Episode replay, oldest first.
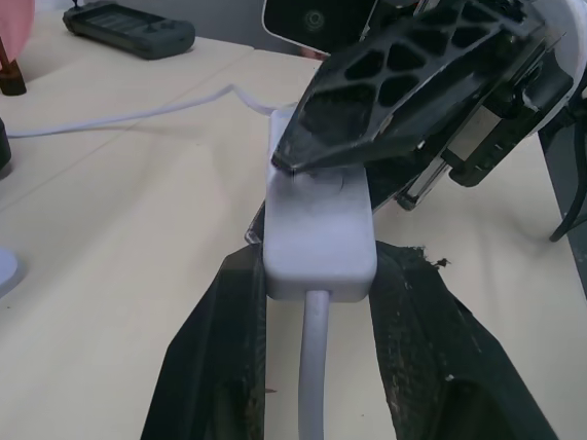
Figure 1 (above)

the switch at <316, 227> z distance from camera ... 8.8 centimetres
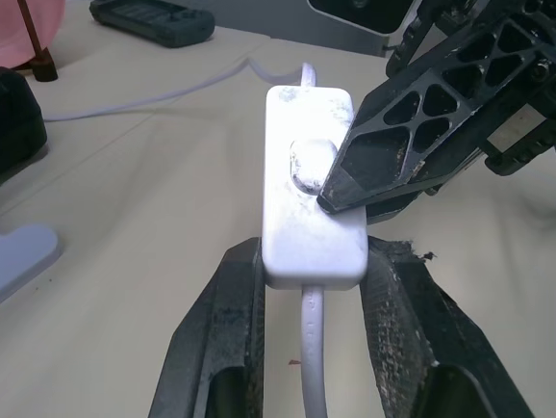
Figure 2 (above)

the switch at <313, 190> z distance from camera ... 9.6 centimetres
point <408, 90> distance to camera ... 8.5 centimetres
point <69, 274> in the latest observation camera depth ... 22.7 centimetres
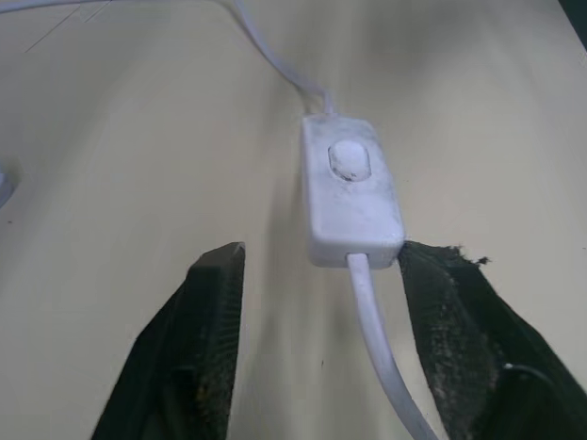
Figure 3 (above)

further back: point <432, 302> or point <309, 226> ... point <309, 226>
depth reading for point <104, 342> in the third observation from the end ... 20.8 centimetres
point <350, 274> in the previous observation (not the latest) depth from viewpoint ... 8.7 centimetres
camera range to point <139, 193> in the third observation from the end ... 30.8 centimetres
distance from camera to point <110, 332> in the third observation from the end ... 21.3 centimetres
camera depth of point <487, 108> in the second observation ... 9.1 centimetres
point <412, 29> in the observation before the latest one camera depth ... 12.6 centimetres
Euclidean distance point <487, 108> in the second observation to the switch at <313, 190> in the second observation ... 4.6 centimetres
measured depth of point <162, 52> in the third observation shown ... 25.6 centimetres
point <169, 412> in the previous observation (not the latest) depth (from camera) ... 5.5 centimetres
